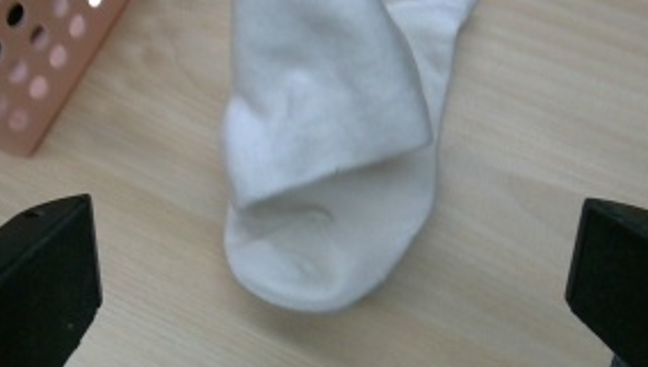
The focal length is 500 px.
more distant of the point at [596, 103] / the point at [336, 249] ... point at [596, 103]
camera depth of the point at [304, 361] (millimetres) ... 188
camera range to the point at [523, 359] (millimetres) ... 189
